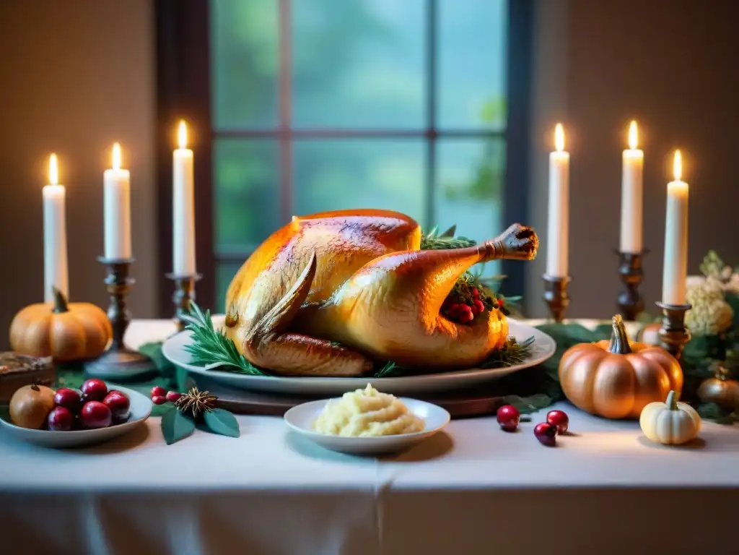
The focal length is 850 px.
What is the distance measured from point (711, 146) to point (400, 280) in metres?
1.82

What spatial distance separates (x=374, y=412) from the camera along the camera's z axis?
95 cm

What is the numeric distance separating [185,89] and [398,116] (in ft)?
2.22

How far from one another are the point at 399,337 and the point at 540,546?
1.08ft

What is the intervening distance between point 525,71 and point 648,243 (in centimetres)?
66

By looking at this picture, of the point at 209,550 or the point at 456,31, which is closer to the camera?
the point at 209,550

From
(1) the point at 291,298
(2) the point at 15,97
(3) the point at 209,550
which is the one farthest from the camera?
(2) the point at 15,97

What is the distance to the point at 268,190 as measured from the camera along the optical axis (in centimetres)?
275

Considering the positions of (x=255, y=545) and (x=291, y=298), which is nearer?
(x=255, y=545)

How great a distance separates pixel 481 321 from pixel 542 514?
0.35 m

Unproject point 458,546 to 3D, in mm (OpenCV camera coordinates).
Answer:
(93, 279, 879)

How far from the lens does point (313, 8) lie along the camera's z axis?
8.82ft

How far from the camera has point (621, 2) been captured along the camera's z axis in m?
2.51

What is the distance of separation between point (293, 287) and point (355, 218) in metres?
0.19

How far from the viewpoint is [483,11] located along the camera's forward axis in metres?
2.68

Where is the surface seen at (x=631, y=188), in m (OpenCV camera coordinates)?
(0.50, -0.17, 1.63)

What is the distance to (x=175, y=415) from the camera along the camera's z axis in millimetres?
1056

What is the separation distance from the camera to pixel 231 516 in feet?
2.87

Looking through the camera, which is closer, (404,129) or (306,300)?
(306,300)

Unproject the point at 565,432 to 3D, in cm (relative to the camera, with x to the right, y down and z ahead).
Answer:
(24, 19, 105)

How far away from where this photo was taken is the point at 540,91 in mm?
2650

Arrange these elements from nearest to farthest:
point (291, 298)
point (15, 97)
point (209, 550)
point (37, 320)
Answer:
point (209, 550)
point (291, 298)
point (37, 320)
point (15, 97)

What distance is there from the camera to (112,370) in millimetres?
1284
